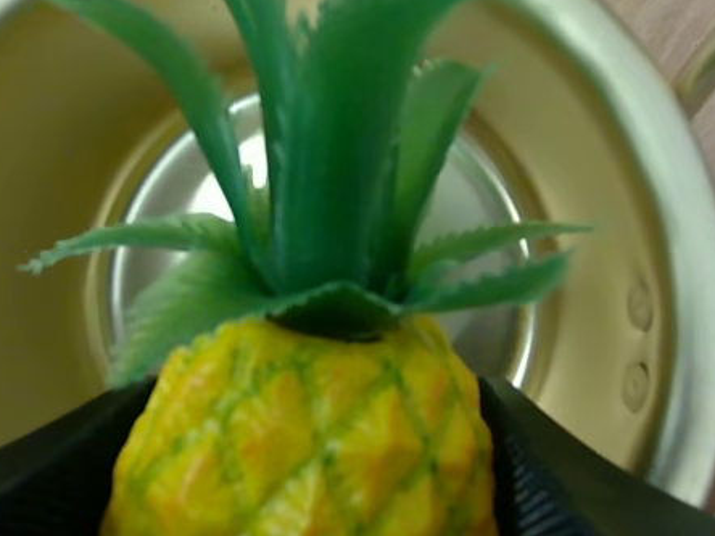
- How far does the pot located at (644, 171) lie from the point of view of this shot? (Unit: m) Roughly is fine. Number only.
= 0.10
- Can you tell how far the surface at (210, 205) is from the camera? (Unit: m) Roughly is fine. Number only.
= 0.18
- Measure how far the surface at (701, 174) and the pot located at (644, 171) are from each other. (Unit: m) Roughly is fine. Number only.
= 0.01
